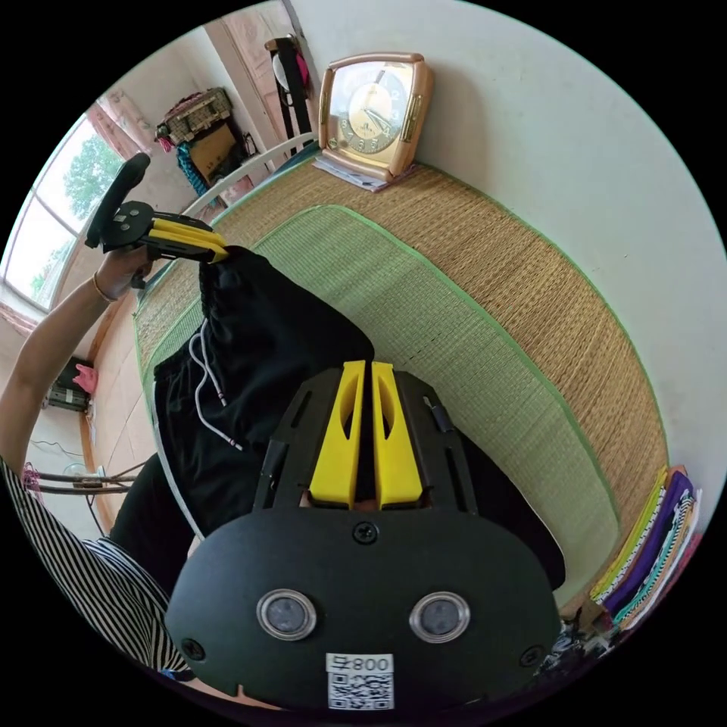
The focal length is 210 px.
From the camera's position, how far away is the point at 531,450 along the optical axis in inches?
8.33

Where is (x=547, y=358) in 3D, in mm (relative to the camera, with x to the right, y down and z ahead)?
(258, -16, 233)

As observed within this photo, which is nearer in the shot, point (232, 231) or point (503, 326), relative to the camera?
point (503, 326)

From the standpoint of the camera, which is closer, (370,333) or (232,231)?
(370,333)

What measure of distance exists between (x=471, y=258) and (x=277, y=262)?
0.328 meters

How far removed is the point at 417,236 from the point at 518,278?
0.574ft

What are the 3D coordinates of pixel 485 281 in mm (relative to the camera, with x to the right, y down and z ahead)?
(177, -131, 268)

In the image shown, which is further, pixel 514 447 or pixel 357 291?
pixel 357 291

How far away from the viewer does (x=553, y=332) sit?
23.7 cm

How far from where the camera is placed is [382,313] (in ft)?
0.921

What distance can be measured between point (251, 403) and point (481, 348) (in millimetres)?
309

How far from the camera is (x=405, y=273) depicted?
0.287 metres

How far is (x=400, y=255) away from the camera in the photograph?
11.67 inches

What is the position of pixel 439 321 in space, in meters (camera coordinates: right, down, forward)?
(0.098, -0.064, 0.266)

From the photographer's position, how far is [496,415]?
9.08 inches

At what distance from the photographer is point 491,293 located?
0.863 feet

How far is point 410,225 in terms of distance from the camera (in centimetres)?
30.8

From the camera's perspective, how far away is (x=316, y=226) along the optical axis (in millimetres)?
341

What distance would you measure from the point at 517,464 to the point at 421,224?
0.392 meters

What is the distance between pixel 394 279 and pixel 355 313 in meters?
0.077

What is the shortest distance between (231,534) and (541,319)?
0.378 metres
